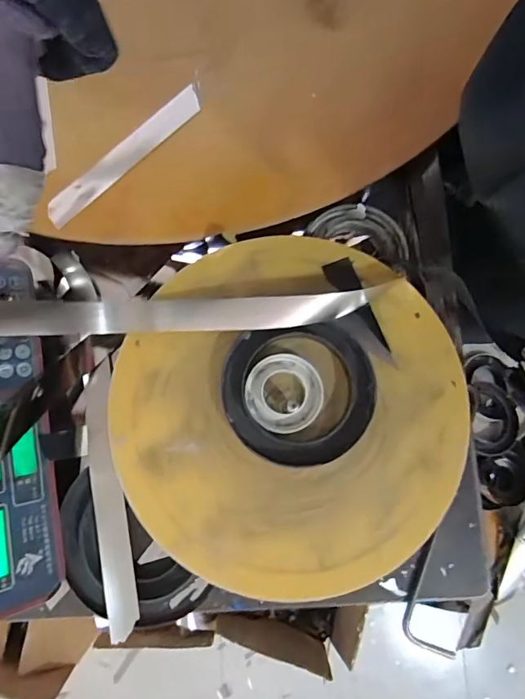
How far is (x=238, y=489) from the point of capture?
0.426 meters

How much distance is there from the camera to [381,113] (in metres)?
0.491

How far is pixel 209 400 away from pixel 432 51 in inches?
16.99

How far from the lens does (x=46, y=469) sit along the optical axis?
43.0cm

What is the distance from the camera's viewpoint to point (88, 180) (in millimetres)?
455

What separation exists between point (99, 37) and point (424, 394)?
380mm

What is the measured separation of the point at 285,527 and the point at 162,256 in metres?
0.309

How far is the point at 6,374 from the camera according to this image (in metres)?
0.423

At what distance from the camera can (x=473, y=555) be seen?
0.476 m

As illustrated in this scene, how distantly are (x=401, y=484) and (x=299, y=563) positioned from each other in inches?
4.70

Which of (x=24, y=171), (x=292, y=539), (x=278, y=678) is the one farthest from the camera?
(x=278, y=678)

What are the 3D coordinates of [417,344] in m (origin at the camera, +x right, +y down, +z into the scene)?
(0.149, -0.005, 0.453)

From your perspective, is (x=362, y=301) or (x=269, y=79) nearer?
(x=362, y=301)

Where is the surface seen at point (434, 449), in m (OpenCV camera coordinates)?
(0.165, 0.096, 0.452)

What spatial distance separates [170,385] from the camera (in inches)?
17.12

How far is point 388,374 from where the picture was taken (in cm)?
44.2

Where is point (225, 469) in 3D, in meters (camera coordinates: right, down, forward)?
(-0.035, 0.112, 0.429)

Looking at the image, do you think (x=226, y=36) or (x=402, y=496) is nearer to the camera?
(x=402, y=496)

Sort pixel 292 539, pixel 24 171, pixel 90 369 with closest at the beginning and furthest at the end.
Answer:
pixel 24 171, pixel 292 539, pixel 90 369

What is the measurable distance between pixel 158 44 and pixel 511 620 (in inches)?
55.25

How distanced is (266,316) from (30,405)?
0.793ft

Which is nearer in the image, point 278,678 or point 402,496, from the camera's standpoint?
point 402,496

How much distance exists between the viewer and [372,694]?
3.603ft
